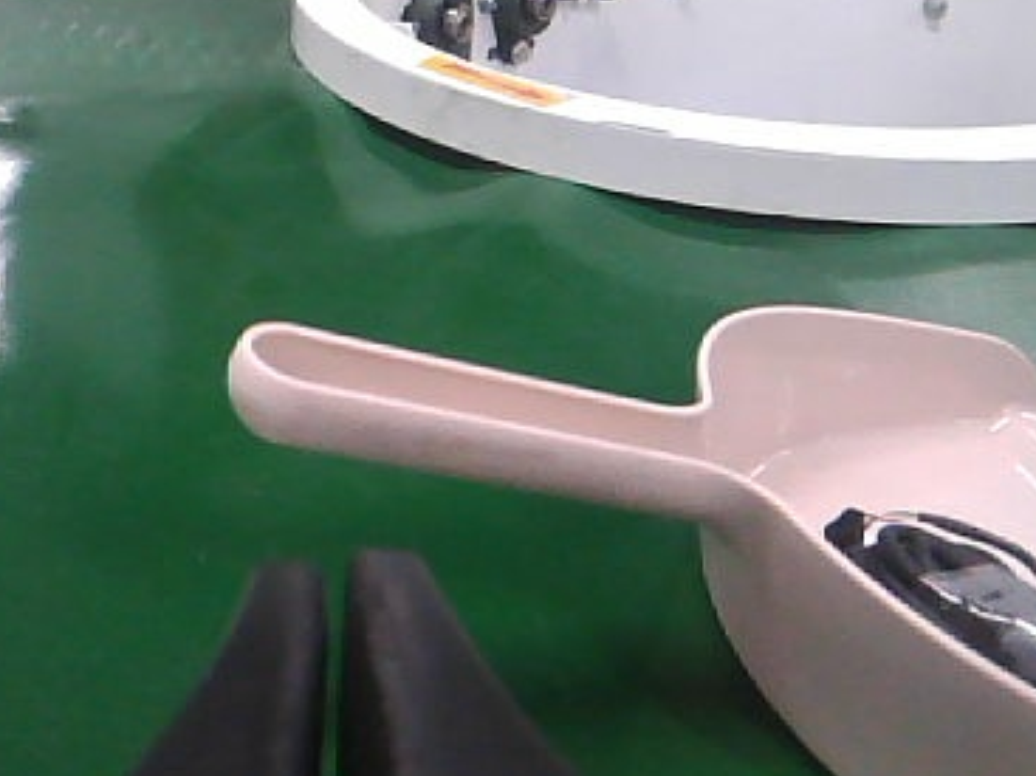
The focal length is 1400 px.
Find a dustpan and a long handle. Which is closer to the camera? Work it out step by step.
Dustpan: at (828, 413), depth ≈ 45.0 cm
Long handle: at (314, 390), depth ≈ 30.2 cm
Comparison: 30.2 < 45.0
Answer: long handle
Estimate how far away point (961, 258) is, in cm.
60.0
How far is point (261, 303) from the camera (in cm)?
54.9
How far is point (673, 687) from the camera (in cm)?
35.5
